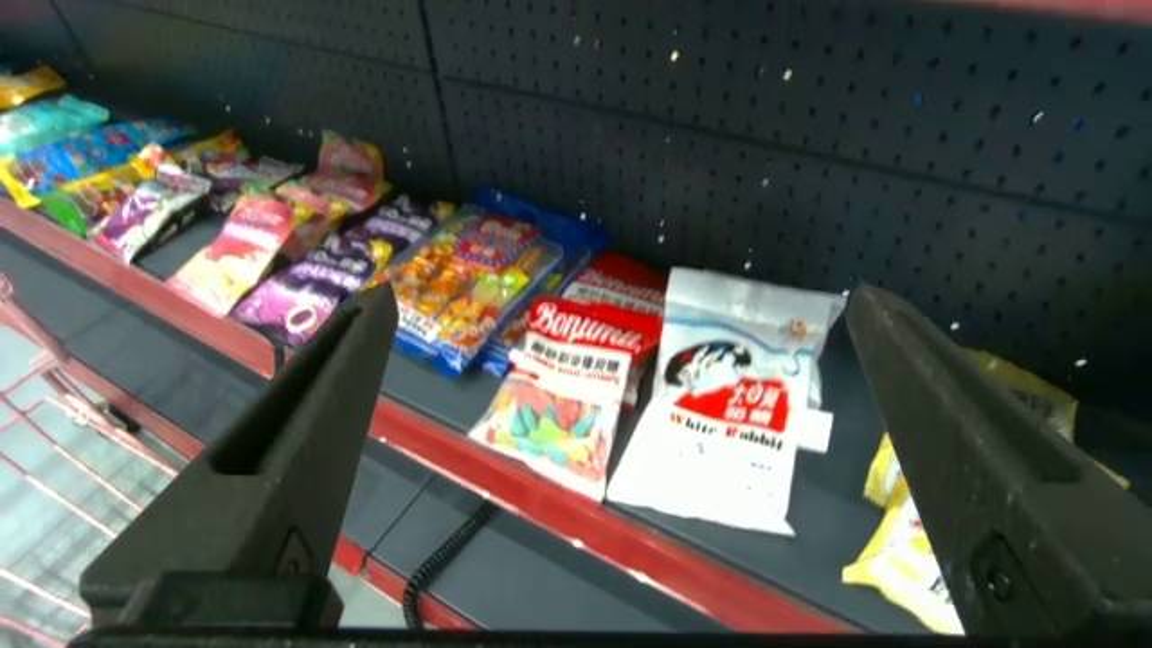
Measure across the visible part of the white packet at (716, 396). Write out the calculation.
Physical size: about 14.1 cm
Edge pixels: (653, 384), (828, 419)
Apparent size = sqrt((828 - 653)^2 + (419 - 384)^2) = 178 px
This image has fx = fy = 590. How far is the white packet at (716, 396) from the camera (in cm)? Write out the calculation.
Depth = focal length * physical size / apparent size = 590 * 14.1 / 178 = 46.7 cm
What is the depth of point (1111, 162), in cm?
40.8
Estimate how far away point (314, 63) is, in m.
0.742
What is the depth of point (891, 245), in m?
0.518
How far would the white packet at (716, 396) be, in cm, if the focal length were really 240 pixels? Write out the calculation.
Depth = focal length * physical size / apparent size = 240 * 14.1 / 178 = 19.0 cm
